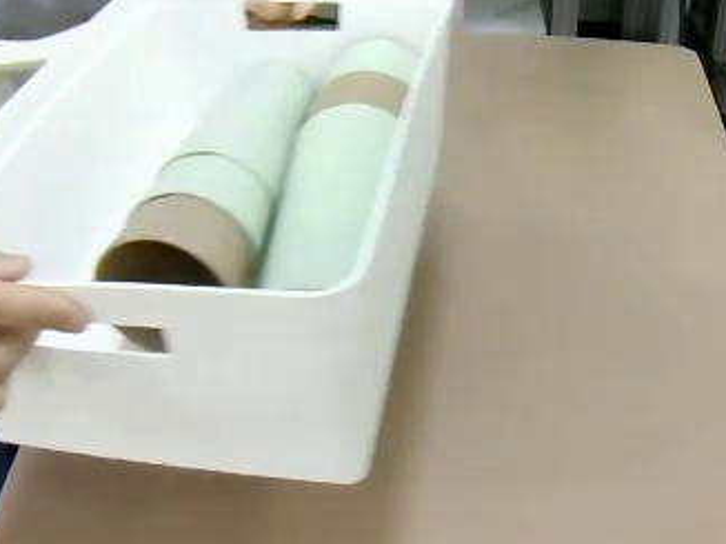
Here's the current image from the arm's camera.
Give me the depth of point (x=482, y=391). 57.9 centimeters
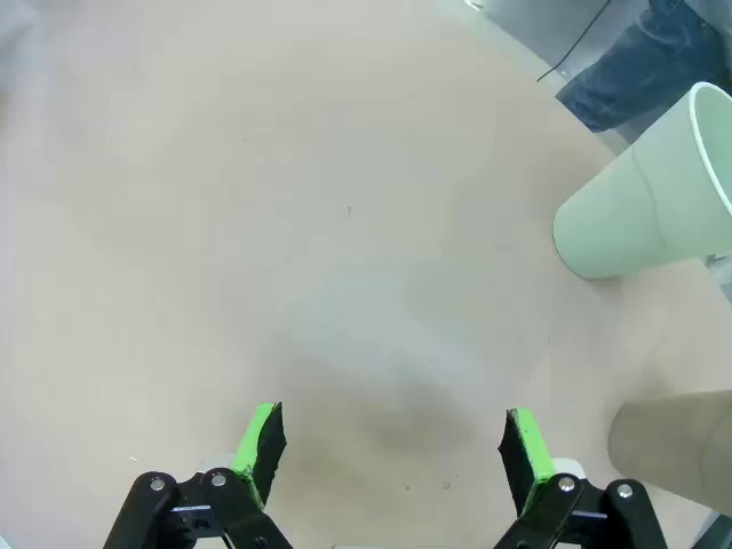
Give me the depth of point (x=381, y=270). 26.5 centimeters
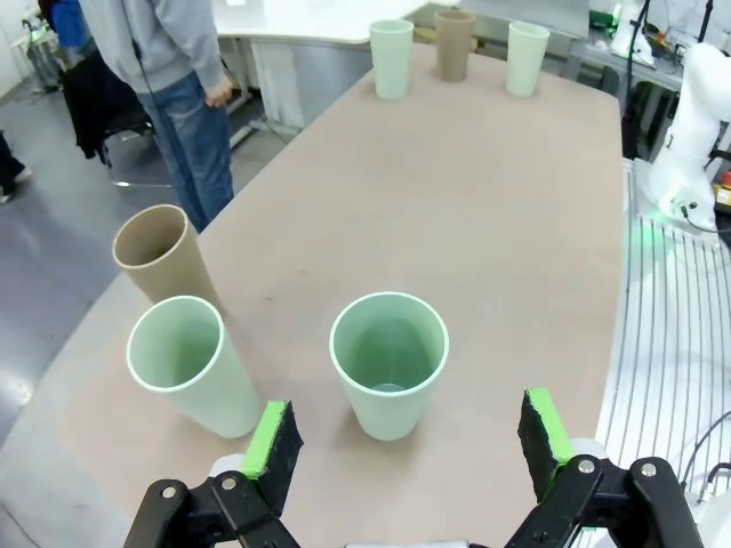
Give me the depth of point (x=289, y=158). 70.2 centimeters
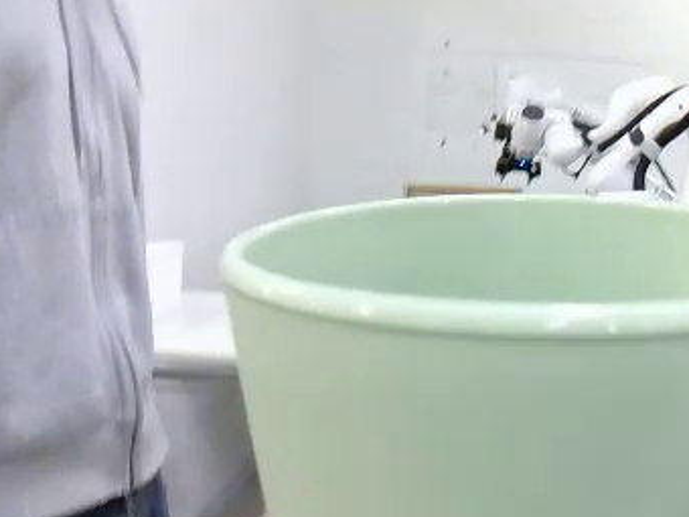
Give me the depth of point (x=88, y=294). 61.3 centimeters
